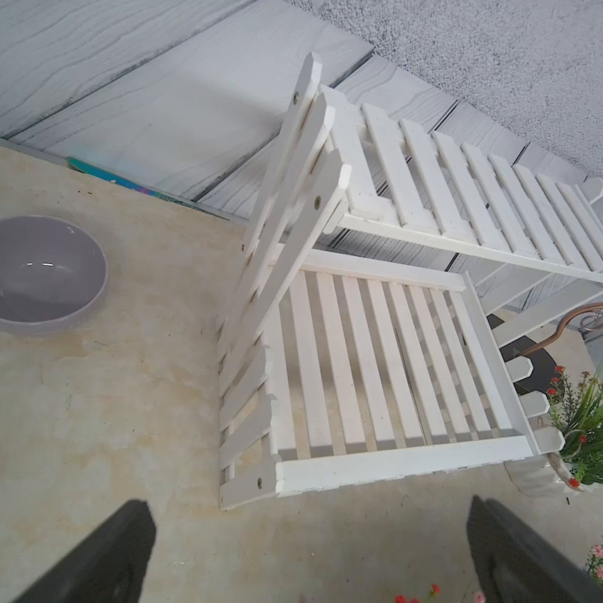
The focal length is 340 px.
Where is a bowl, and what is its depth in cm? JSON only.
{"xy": [31, 273], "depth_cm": 34.3}
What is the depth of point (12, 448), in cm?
29.1
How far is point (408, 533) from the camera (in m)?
0.397
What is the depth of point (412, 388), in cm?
33.3
